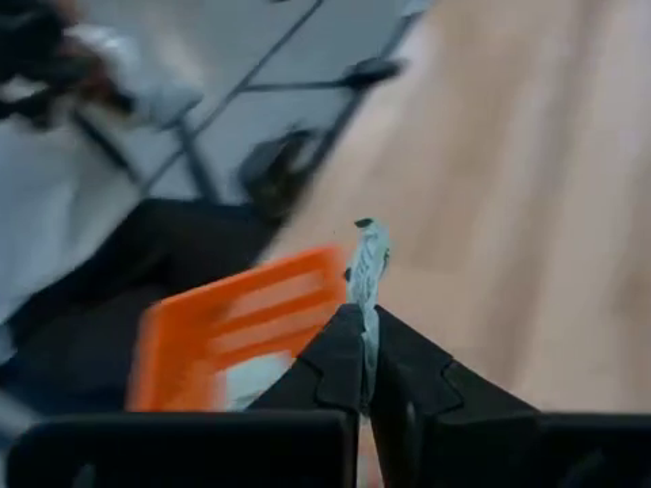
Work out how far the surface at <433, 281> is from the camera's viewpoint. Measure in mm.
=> 262 millimeters
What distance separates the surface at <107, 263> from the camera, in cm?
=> 64.2 centimeters
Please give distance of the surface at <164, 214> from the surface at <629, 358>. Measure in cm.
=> 65.5 centimeters
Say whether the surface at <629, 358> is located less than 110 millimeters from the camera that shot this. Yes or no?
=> No
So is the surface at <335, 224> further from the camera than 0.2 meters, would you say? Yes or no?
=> Yes
